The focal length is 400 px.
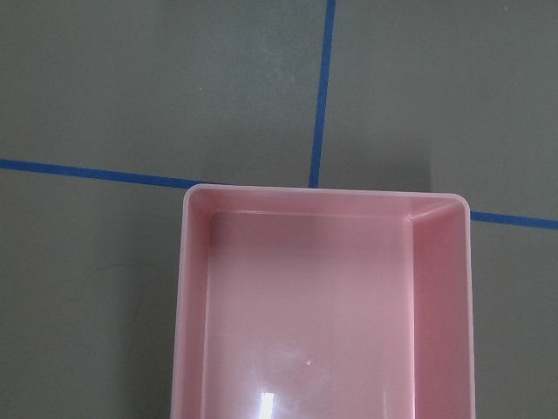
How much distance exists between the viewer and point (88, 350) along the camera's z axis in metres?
0.416

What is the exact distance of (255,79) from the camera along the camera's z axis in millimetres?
459

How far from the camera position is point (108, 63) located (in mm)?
452

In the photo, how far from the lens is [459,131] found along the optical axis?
1.527ft

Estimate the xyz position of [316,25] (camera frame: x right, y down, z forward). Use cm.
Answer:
(4.3, -21.3, 47.1)

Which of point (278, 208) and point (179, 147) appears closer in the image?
point (278, 208)

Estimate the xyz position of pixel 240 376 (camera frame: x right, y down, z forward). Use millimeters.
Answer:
(-41, 175, 419)

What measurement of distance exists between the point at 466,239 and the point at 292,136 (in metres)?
0.211

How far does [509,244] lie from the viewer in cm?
45.3

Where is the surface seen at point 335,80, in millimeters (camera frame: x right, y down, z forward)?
(64, -147, 464)

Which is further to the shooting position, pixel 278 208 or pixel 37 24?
pixel 37 24

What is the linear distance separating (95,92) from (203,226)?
0.201 metres

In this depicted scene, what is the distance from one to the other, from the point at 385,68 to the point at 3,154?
1.434ft

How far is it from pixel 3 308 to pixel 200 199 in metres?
0.248

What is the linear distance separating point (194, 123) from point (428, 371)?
14.08 inches

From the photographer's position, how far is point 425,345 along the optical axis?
413 millimetres

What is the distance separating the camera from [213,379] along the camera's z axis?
0.417 meters

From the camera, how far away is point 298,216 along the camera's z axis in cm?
44.2

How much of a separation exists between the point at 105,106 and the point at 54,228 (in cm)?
14.4

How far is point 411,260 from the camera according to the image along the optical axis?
0.442 meters
